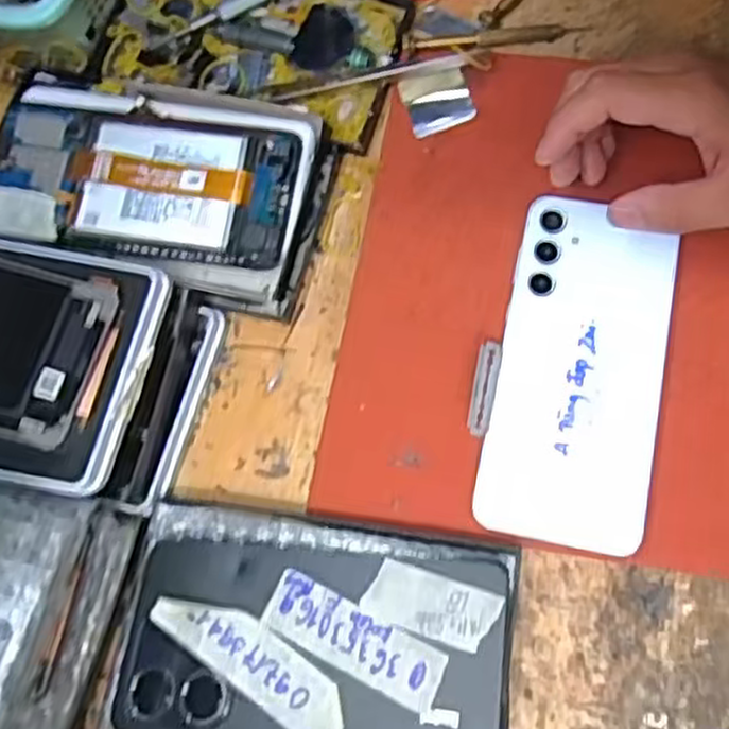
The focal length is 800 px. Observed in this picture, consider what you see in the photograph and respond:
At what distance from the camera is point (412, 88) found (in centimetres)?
41.8

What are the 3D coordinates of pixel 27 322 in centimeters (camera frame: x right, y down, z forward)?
(-14.6, -2.5, 39.5)

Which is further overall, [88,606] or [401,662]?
[88,606]

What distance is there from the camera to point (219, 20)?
1.441ft

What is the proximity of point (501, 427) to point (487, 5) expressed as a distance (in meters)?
0.233

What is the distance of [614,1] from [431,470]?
10.74 inches

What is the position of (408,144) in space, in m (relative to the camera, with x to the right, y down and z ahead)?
(0.024, -0.120, 0.420)

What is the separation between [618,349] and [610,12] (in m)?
0.195

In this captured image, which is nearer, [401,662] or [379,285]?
[401,662]

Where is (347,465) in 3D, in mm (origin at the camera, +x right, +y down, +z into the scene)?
(-4, 43, 404)

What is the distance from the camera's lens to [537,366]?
0.380 m

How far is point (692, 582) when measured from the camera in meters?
0.363

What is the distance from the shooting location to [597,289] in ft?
1.232

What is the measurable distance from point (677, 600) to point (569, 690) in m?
0.060

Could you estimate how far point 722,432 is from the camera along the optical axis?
36.0cm

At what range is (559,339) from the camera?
0.378 m

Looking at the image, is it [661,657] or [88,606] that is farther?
[88,606]

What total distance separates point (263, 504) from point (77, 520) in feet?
0.258

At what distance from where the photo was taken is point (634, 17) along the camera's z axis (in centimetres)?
39.9

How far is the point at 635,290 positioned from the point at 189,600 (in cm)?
23.9

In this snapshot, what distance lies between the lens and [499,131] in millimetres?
407
